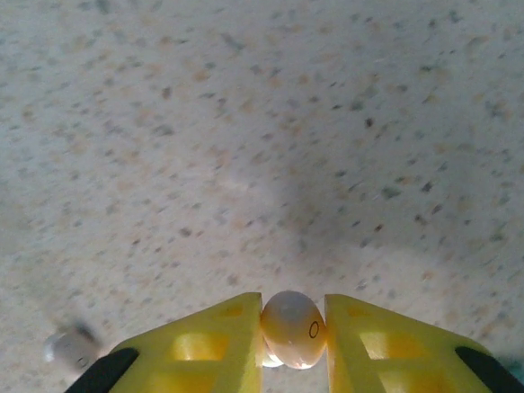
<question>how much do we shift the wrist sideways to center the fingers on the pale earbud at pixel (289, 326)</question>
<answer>left 0.1 cm</answer>
